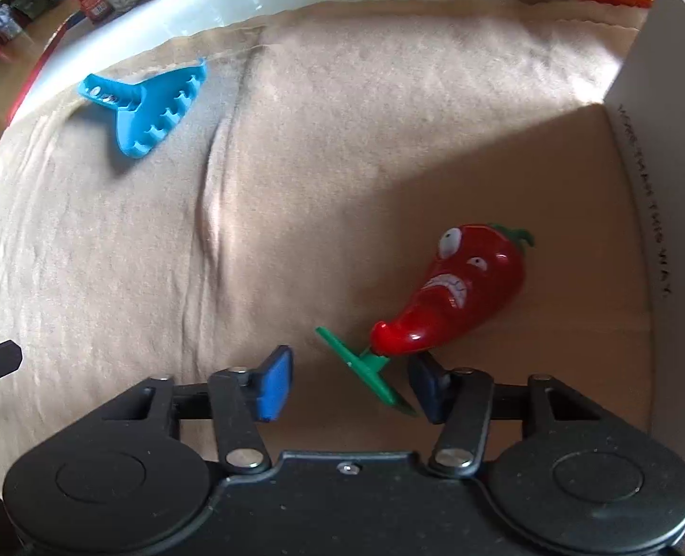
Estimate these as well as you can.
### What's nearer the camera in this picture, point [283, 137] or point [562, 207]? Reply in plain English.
That's point [562, 207].

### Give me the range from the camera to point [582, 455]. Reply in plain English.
It's roughly 0.049 m from the lens.

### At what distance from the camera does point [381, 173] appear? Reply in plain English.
0.197 m or so.

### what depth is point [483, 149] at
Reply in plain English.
Around 0.189 m.

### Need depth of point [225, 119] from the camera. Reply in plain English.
Around 0.225 m.

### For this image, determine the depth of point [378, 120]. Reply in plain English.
It's roughly 0.206 m from the lens.

